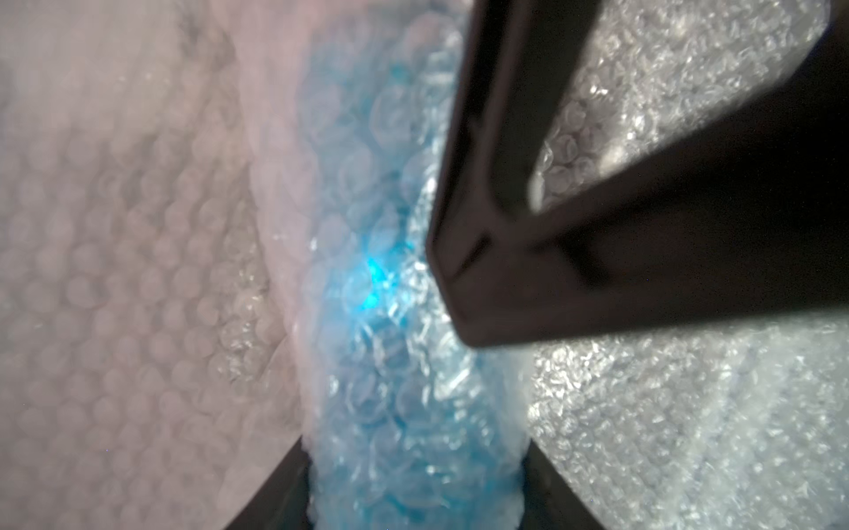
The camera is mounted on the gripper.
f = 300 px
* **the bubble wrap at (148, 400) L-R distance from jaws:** left: 9.3 cm
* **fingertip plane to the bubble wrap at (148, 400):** 1.0 cm
